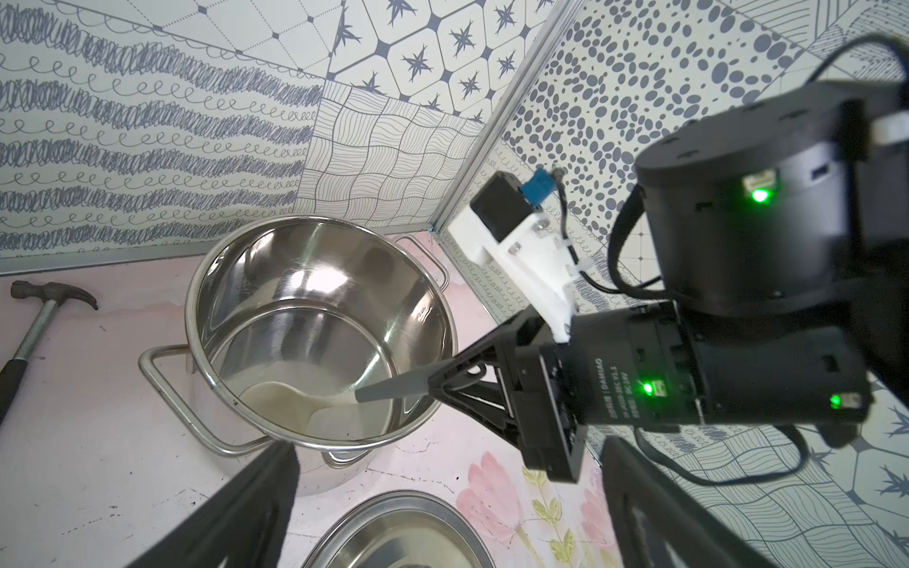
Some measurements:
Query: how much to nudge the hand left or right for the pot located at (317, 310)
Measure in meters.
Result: Left: 0.203 meters
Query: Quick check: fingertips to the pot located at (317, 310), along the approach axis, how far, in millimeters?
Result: Roughly 357 millimeters
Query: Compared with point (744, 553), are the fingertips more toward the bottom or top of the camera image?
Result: Top
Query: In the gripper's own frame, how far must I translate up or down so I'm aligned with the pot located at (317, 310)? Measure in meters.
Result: Down: 0.180 meters
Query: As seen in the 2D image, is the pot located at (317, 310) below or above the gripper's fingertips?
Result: Above
